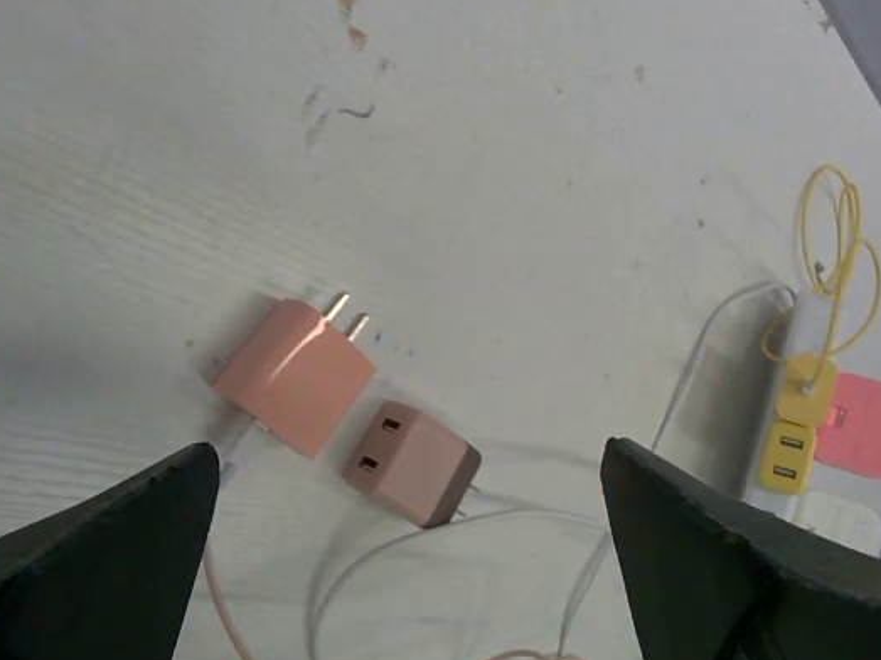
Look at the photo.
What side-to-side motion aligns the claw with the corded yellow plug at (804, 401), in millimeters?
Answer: 224 millimeters right
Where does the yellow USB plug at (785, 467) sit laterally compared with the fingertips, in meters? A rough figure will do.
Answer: 0.21 meters right
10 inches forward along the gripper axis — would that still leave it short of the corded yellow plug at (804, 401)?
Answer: No
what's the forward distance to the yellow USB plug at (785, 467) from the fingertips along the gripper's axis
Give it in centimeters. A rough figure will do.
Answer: 12 centimeters
